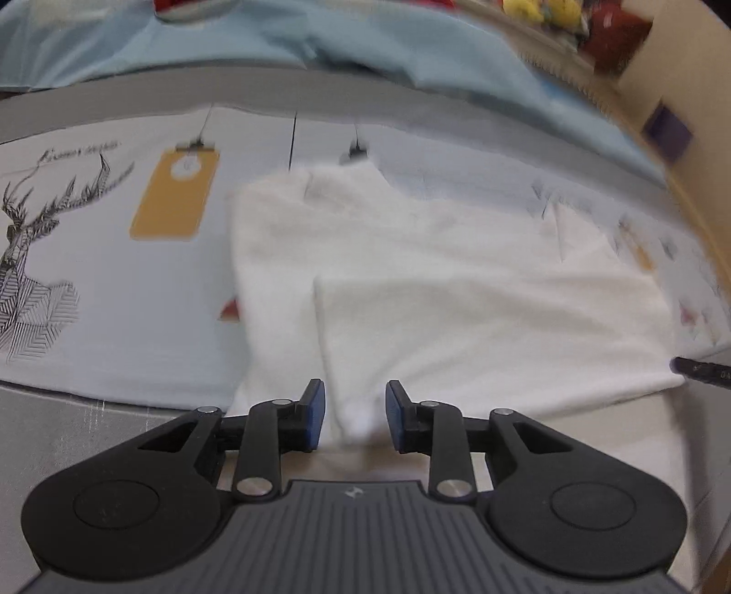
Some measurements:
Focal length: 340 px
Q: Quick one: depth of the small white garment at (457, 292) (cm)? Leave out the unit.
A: 20.8
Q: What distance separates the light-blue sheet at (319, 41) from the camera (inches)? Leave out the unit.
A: 15.0
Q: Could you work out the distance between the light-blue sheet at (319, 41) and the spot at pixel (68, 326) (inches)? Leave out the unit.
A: 18.6
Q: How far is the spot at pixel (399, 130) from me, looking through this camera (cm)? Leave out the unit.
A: 35.7
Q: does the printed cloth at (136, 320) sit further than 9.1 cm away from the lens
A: Yes
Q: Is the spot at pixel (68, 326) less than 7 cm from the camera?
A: No
